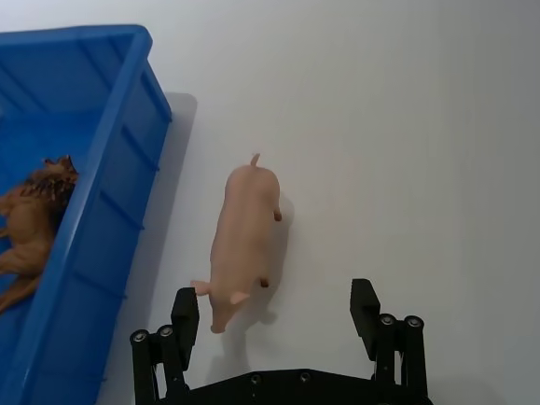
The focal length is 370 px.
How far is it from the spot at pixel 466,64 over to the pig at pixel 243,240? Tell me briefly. approx 23.2 cm
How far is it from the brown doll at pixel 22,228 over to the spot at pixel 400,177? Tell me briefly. approx 24.5 cm
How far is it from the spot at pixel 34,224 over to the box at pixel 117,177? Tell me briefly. approx 6.5 cm
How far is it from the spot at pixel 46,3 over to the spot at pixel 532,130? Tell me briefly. approx 49.6 cm
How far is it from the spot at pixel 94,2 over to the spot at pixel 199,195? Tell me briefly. approx 29.3 cm
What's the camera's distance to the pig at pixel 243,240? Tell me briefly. The depth is 18.7 cm.
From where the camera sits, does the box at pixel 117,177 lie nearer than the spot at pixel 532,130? yes
